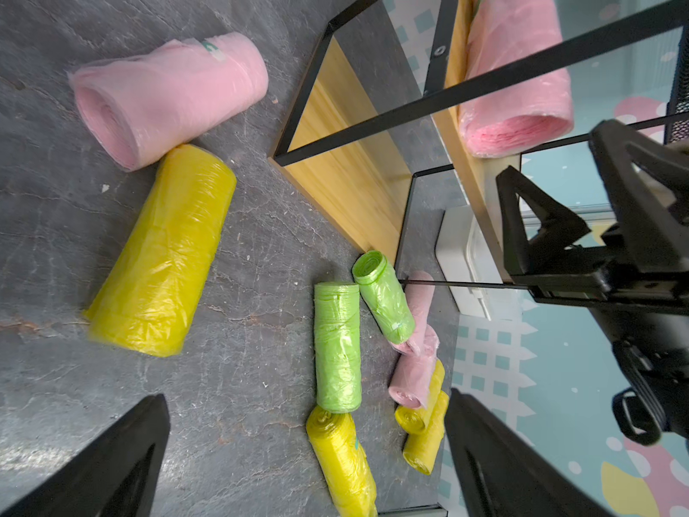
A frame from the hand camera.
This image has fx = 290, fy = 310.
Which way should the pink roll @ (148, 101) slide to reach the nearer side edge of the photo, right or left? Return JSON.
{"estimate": "left"}
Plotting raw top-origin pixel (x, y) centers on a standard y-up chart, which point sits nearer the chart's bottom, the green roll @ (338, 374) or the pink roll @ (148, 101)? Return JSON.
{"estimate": "the pink roll"}
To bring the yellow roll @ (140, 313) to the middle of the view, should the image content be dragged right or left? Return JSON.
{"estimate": "right"}
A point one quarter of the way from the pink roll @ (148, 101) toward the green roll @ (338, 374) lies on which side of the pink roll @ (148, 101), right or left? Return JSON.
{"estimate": "right"}
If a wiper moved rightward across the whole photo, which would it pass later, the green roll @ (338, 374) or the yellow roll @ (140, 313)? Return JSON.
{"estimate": "the green roll"}
